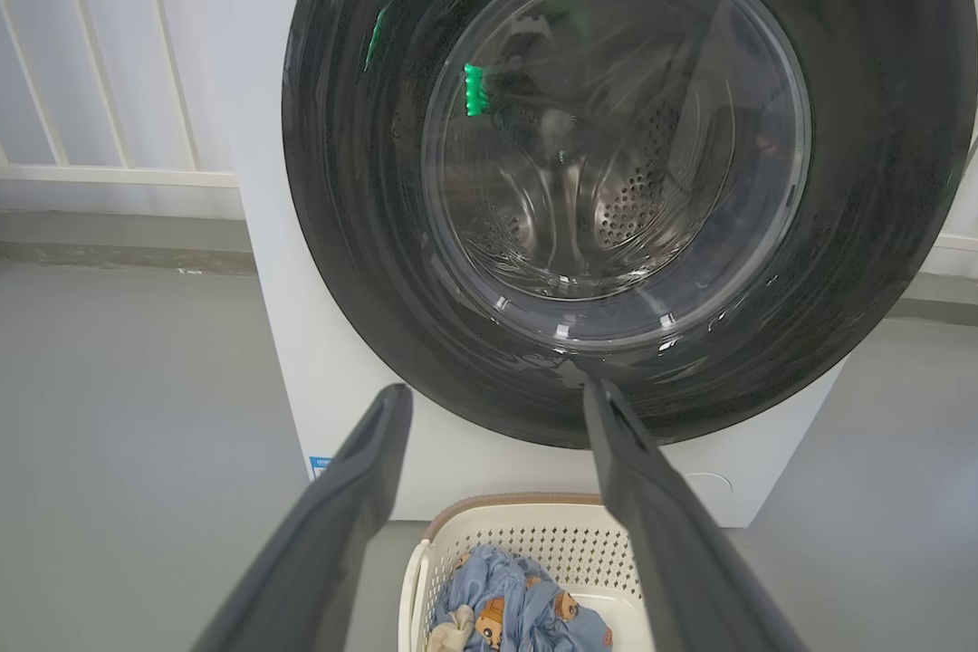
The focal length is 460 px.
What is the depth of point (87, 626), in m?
0.45
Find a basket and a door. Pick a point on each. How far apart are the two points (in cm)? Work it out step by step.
Basket: at (512, 516), depth: about 48.3 cm
Door: at (883, 227), depth: about 30.4 cm
Offset across the image: about 37.6 cm
Depth offset = 48.3 - 30.4 = 17.9 cm
Straight-line distance = sqrt(offset across the image^2 + depth offset^2) = sqrt(37.6^2 + 17.9^2) = 41.6 cm
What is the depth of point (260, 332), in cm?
92.9
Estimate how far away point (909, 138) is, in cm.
27.3
